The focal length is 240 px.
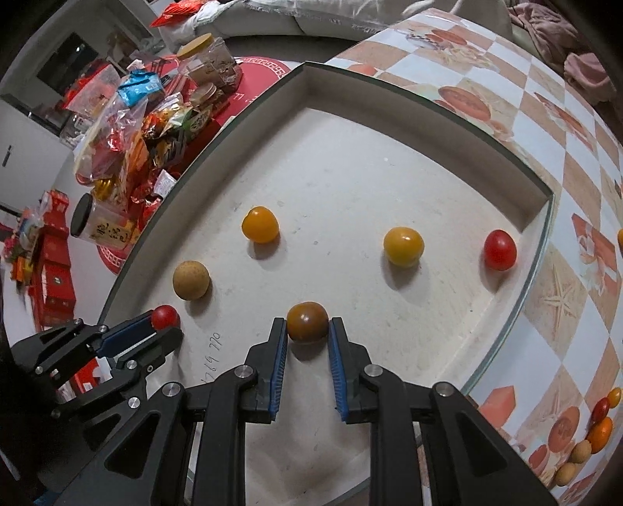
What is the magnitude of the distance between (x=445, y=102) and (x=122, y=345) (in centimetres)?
31.6

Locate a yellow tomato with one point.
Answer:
(403, 240)

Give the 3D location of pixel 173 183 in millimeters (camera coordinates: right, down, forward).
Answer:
(-253, -156, 387)

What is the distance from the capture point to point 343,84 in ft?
0.474

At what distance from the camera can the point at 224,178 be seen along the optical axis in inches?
6.81

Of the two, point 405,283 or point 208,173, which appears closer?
point 405,283

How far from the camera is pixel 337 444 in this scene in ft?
0.375

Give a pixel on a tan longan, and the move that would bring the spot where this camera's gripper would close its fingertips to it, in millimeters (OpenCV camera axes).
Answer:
[191, 279], offset (-72, -28, 7)

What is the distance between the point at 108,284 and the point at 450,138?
74.4 cm

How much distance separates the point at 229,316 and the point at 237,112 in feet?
1.735

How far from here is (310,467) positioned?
0.373 feet

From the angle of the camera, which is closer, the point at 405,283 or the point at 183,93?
the point at 405,283

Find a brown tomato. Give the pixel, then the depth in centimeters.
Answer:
[307,321], 11.5 centimeters

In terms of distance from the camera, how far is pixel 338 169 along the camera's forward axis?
15.1 centimetres

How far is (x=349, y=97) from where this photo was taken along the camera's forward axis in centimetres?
15.3

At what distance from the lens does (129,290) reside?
0.158m

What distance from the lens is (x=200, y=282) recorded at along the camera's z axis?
0.141 m

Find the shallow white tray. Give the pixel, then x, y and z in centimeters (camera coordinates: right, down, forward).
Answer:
(389,156), at (5.7, -7.5, 14.4)

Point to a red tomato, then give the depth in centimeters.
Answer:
[499, 249], 10.0 centimeters

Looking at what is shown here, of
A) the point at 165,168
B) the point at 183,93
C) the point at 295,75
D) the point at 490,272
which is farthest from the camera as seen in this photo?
the point at 183,93

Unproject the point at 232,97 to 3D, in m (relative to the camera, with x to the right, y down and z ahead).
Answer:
(-0.193, -0.442, 0.495)

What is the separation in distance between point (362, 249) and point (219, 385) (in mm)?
103

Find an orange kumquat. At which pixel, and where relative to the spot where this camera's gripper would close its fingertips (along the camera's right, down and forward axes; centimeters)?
(260, 225), offset (-2.7, -6.0, 0.6)
